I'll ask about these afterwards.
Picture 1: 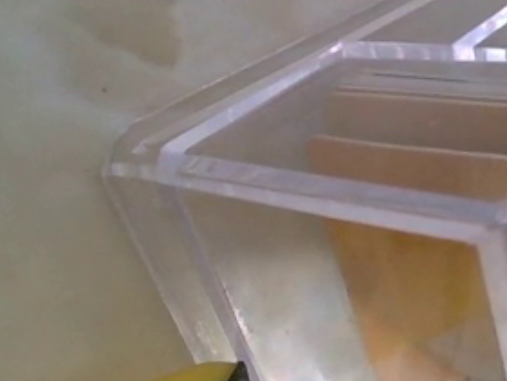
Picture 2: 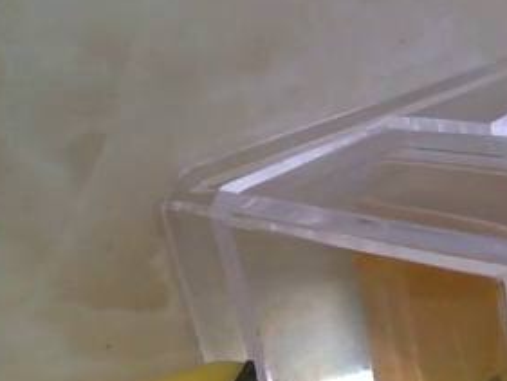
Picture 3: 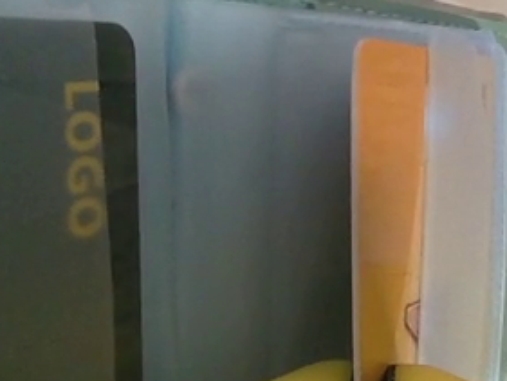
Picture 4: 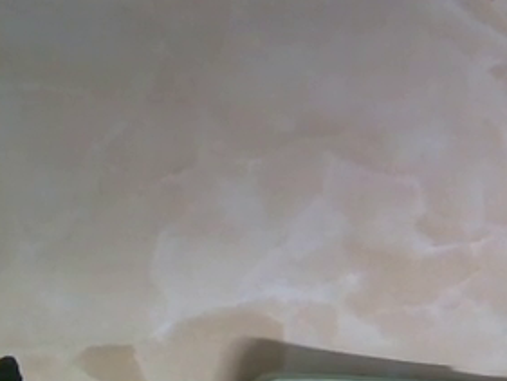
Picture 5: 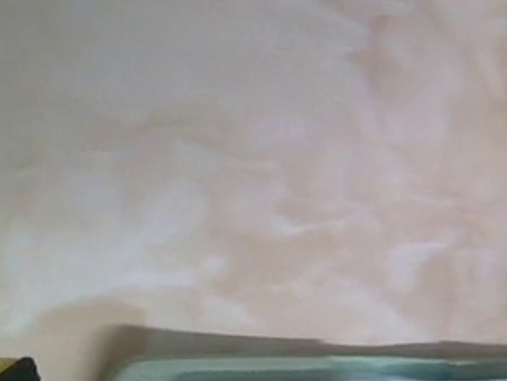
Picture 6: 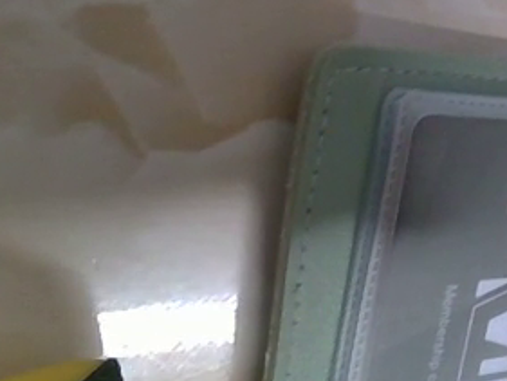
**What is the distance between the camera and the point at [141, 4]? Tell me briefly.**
The point at [141, 4] sits about 3.7 inches away.

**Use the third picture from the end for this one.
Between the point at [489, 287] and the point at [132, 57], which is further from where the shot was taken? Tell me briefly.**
The point at [489, 287], by depth.

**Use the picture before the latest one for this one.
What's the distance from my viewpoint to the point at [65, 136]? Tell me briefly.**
I'd estimate 5.8 inches.

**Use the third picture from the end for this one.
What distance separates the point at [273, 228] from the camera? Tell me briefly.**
5.7 inches from the camera.

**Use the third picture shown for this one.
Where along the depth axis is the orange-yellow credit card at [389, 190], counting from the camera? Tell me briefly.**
3.5 inches.

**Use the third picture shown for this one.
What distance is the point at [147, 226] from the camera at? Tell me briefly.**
The depth is 3.3 inches.

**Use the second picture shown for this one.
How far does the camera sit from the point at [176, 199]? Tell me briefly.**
3.7 inches from the camera.

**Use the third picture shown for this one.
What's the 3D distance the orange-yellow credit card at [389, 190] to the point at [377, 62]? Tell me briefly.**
Approximately 0.6 inches.

